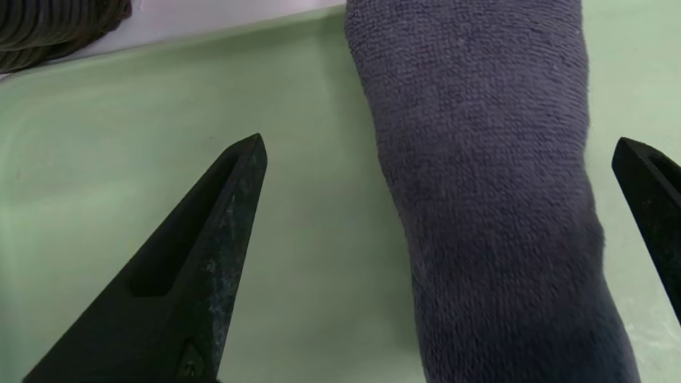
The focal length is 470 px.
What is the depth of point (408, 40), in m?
0.112
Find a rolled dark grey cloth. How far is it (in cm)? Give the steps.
Location: (482, 179)
Edge pixels: (393, 198), (586, 169)
Size in the image = sqrt((586 - 393)**2 + (198 - 169)**2) = 195 px
Real size ~ 4.7 cm
Depth = focal length * real size / size in the image = 470 * 4.7 / 195 = 11.3 cm
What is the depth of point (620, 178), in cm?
12.0
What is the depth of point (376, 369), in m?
0.150
